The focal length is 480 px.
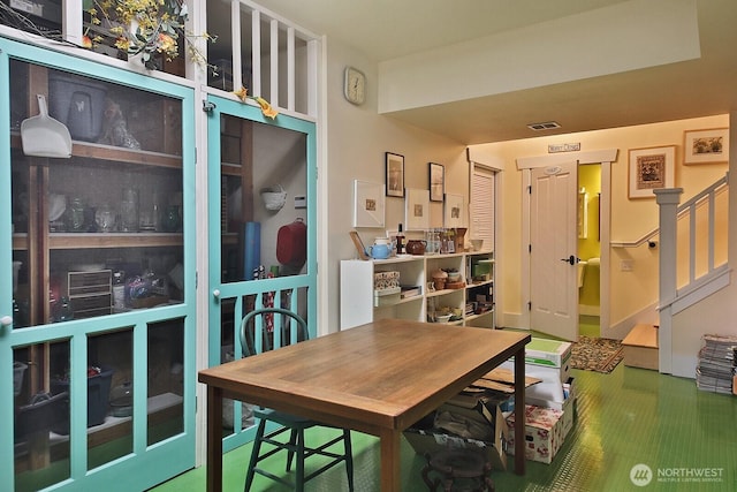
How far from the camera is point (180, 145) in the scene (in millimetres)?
2521

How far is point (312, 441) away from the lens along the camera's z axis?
2.89 m

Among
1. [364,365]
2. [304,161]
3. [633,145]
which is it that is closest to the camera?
[364,365]

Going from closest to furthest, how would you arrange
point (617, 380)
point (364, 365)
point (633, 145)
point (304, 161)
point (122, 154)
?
point (364, 365)
point (122, 154)
point (304, 161)
point (617, 380)
point (633, 145)

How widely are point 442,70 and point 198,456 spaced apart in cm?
313

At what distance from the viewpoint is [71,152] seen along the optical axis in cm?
212

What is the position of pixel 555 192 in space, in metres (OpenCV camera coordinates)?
(2.28, -0.65, 5.80)

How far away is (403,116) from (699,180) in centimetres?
340

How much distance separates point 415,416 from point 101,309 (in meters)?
1.63

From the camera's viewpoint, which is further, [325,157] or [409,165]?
[409,165]

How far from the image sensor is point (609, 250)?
5656mm

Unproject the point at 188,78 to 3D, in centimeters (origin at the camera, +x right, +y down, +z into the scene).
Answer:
(-97, -90, 256)

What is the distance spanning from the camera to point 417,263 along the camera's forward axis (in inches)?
163

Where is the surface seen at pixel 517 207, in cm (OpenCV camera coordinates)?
(196, -50, 624)

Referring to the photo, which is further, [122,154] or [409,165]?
[409,165]

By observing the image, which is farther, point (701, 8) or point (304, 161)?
point (304, 161)

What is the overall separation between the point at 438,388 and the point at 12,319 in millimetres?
1685

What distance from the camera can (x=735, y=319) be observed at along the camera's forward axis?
3922 millimetres

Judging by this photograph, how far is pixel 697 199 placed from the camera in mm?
4238

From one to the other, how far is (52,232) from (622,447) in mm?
3185

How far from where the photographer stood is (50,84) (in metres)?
2.02

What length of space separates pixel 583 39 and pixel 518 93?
0.52 meters

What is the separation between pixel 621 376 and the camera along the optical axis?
165 inches
